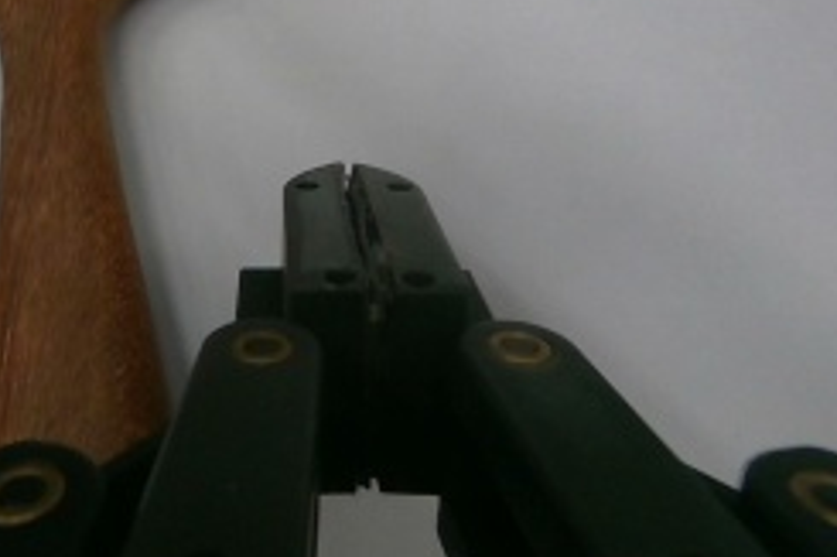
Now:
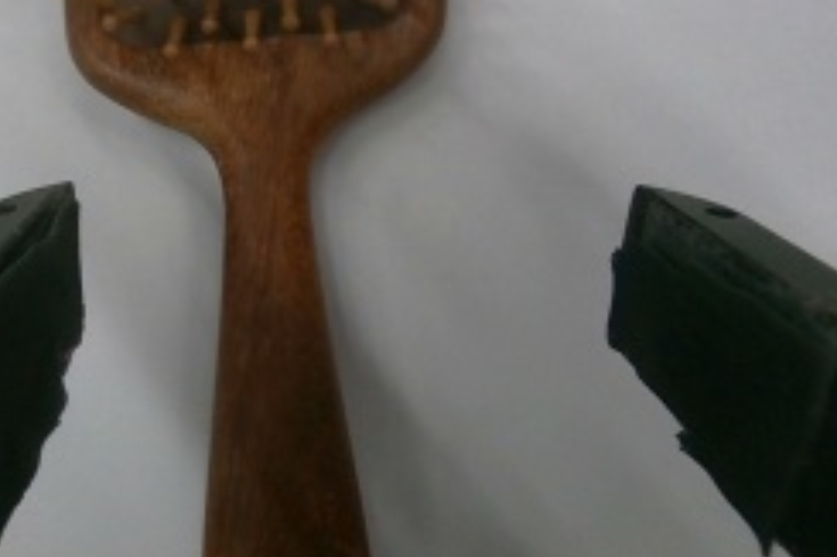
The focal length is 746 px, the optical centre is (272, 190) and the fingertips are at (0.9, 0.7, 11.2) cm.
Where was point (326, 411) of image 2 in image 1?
[114, 278]
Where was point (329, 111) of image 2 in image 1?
out of view
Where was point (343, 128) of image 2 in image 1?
[147, 0]
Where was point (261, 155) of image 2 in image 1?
[39, 13]
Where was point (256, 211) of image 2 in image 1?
[33, 71]
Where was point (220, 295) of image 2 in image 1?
out of view
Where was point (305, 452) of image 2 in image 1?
[88, 325]
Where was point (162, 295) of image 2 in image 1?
out of view
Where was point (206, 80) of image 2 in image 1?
out of view
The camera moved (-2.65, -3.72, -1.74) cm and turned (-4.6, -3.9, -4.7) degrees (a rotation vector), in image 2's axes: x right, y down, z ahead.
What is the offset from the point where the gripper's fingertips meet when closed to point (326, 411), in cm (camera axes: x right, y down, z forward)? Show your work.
Match in image 1: (114, 278)
Lens distortion: small
Corrected for the turn = (114, 278) rotated by (4.6, 3.9, 4.7) degrees = (163, 206)
Parallax in y = 206 − 411 = -205 px
Pixels from centre = 206 − 190 = 16 px
Depth = (focal length × move down − pixels from centre × move ahead) / parallax = (746 × (-3.72) − 16 × (-1.74)) / (-205) = (-2775.12 − (-27.84)) / (-205) = -2747.28 / (-205) = 13.4 cm
Right of the camera = (x − centre x) × depth / focal length = (326 − 272) × 13.4 / 746 = 1.0 cm
Down from the camera = (y − centre y) × depth / focal length = (411 − 190) × 13.4 / 746 = 4.0 cm
Offset = (right, down, depth) − fingertips = (1.0, 4.0, 13.4) − (0.9, 0.7, 11.2) = (0.1, 3.3, 2.2) cm
Between the fingers? no
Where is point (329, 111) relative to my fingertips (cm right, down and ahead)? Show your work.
Match in image 1: out of view, so can't triangulate
Estimated depth ≈ 14.9 cm
Right of the camera = (x − centre x) × depth / focal length = (329 − 272) × 14.9 / 746 = 1.1 cm
Down from the camera = (y − centre y) × depth / focal length = (111 − 190) × 14.9 / 746 = -1.6 cm
Offset = (right, down, depth) − fingertips = (1.1, -1.6, 14.9) − (0.9, 0.7, 11.2) = (0.2, -2.3, 3.7) cm
Between the fingers? no
